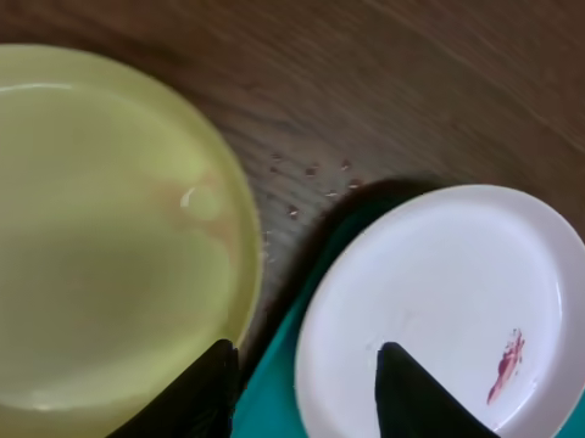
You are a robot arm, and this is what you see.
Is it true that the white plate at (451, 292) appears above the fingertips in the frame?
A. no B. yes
B. yes
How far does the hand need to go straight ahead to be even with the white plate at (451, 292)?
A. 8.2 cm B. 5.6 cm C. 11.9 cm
C. 11.9 cm
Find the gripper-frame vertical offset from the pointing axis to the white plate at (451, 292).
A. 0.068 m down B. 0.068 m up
A. 0.068 m down
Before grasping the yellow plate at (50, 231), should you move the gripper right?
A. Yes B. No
B. No
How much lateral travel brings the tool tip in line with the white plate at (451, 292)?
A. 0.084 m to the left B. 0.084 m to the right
B. 0.084 m to the right
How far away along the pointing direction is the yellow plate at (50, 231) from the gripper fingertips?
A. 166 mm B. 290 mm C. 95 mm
C. 95 mm
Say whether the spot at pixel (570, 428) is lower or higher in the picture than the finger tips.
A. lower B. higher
A. lower
